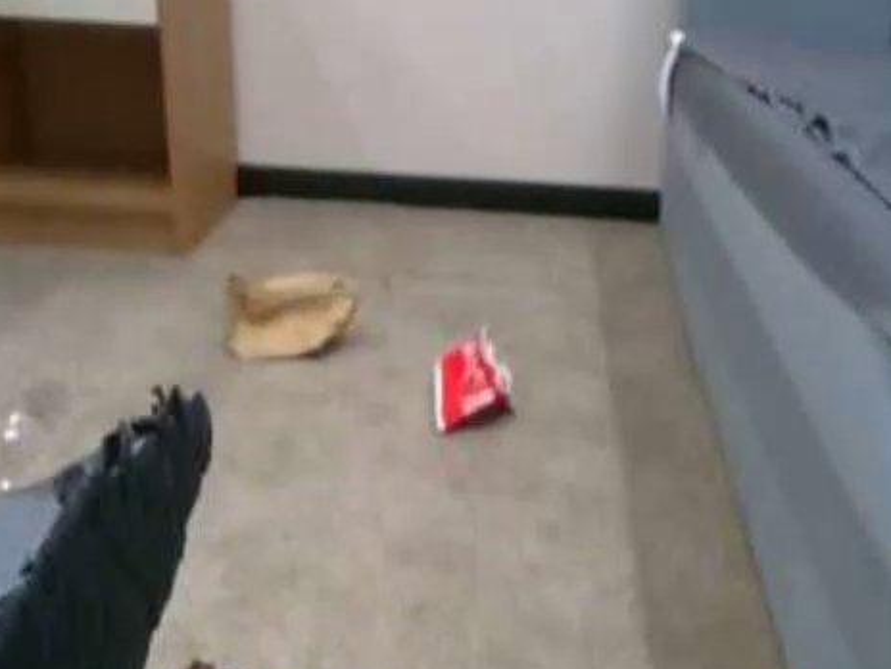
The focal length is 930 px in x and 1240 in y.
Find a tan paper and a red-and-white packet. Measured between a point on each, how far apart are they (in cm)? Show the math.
Tan paper: pixel (281, 318), depth ≈ 125.5 cm
Red-and-white packet: pixel (473, 385), depth ≈ 113.3 cm
Gap across the image ≈ 27.4 cm
Depth gap = 125.5 - 113.3 = 12.2 cm
Distance = sqrt(gap across the image^2 + depth gap^2) = sqrt(27.4^2 + 12.2^2) = 30.0 cm
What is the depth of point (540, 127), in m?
1.776
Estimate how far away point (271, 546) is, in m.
0.890
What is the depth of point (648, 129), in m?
1.774
